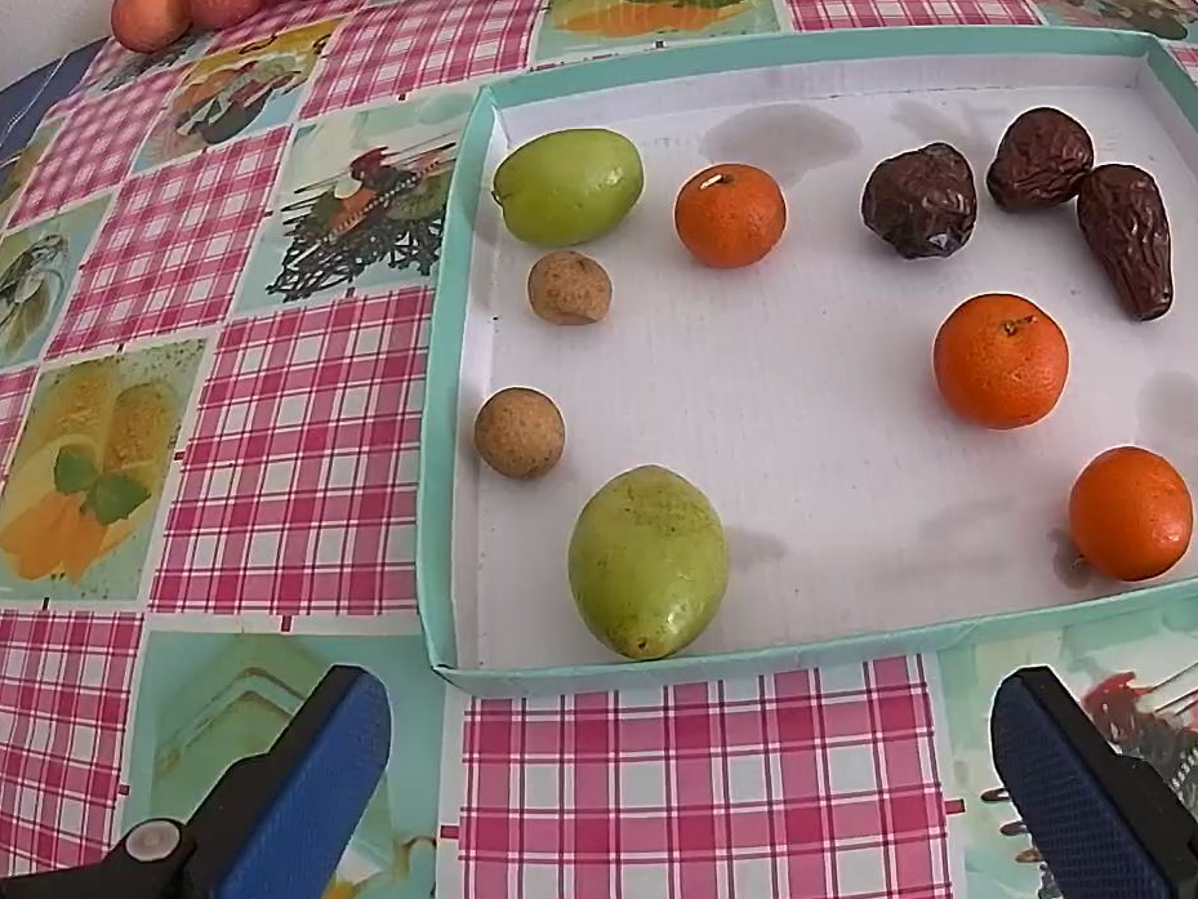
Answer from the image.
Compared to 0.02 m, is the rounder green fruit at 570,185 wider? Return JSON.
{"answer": true}
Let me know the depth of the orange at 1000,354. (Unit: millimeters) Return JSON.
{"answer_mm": 196}
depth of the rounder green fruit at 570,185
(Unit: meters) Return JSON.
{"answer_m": 0.242}
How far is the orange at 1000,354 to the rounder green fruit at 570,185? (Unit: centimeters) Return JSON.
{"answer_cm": 14.1}
